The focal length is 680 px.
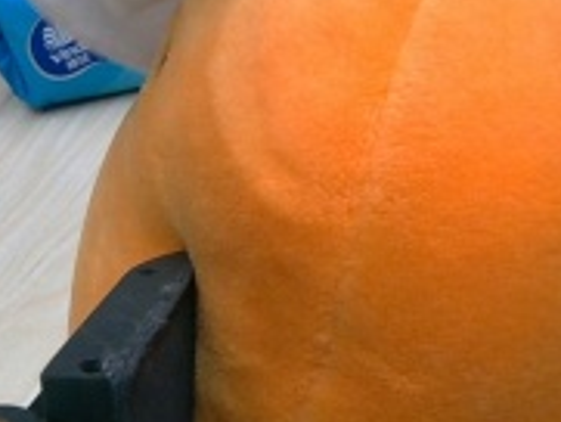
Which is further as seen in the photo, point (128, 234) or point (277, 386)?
point (128, 234)

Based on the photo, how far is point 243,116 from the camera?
0.246ft

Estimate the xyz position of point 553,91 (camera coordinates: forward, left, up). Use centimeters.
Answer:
(7.0, -2.9, 1.3)

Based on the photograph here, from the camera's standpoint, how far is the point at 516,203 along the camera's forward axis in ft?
0.222

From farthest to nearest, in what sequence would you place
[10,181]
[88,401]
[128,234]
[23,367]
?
[10,181] > [23,367] > [128,234] > [88,401]

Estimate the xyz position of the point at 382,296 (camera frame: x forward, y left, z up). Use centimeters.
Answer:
(7.0, -1.1, -0.9)

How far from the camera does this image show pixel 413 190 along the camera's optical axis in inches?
2.69

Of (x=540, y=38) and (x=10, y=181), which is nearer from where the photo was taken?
(x=540, y=38)

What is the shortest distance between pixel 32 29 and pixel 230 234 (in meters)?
0.256

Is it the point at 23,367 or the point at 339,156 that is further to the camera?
the point at 23,367

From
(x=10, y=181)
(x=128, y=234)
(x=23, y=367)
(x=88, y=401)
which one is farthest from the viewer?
(x=10, y=181)

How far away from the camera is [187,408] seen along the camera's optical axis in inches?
3.18

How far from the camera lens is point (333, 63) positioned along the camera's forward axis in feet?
0.238

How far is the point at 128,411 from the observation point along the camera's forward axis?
6.6 cm

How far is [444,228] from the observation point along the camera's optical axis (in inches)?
2.68

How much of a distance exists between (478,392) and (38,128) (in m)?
0.287

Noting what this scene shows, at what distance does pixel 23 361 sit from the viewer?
216 millimetres

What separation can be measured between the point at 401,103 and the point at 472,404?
3.3cm

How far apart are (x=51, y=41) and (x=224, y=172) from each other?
0.253 metres

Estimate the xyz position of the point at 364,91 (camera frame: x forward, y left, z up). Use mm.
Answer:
(71, -9, 12)

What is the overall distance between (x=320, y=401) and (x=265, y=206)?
0.073 ft

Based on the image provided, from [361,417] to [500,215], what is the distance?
2.6 cm

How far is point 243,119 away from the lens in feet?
0.246
